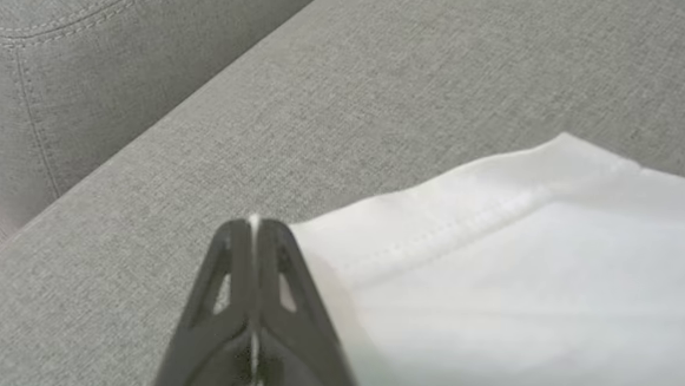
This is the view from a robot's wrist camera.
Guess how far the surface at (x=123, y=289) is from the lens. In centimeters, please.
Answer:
Approximately 18.3 cm
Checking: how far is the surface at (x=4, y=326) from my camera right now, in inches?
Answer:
Approximately 7.0 in
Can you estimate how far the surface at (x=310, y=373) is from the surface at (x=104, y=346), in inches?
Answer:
Approximately 4.9 in
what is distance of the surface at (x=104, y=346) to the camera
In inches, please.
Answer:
Approximately 6.8 in
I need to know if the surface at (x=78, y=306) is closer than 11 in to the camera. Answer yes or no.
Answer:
Yes
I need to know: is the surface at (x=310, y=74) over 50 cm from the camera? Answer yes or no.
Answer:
No
